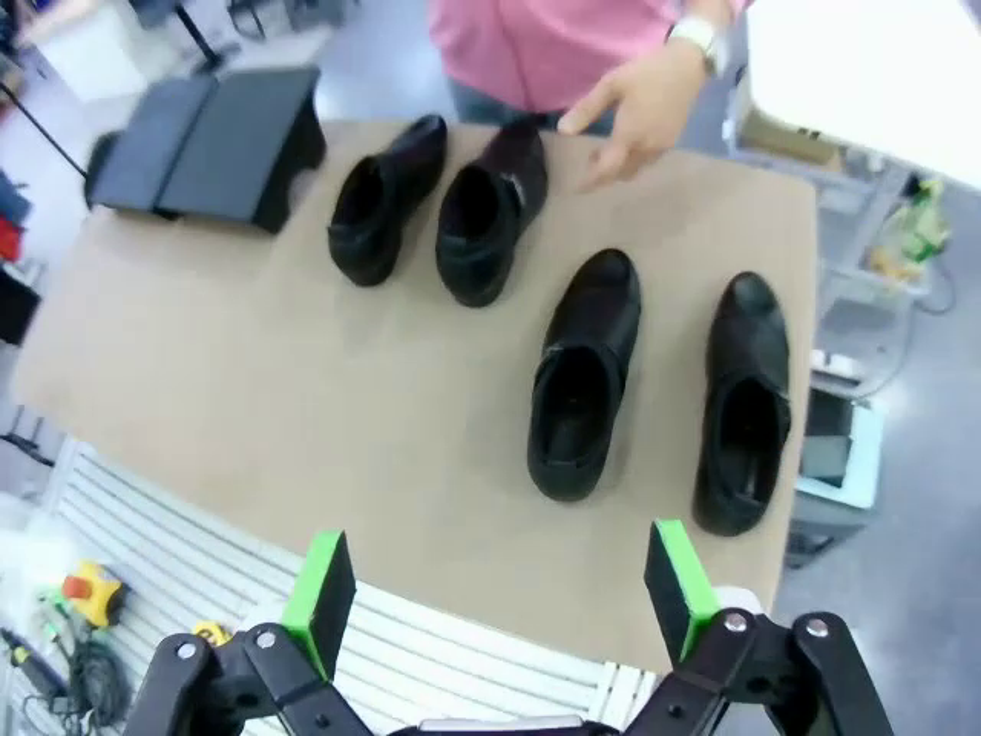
the black shoe near (580,379) aperture needed (inches):
3.0
camera depth of the black shoe near (580,379) (inches):
20.0
